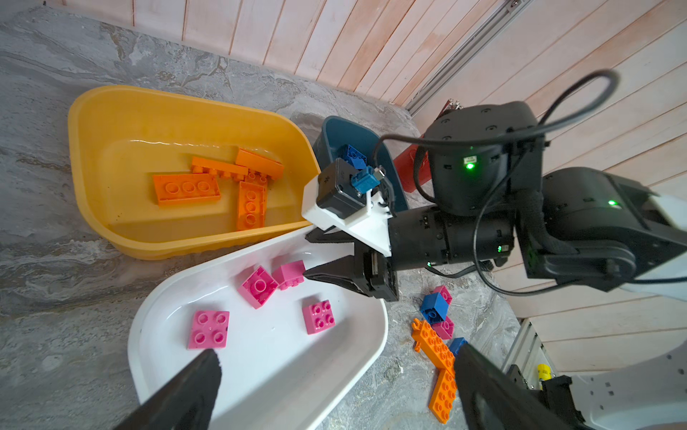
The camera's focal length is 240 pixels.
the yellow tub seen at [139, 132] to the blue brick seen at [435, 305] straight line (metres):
0.49
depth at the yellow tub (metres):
0.27
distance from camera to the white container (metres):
0.27
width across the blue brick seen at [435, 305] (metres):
0.05
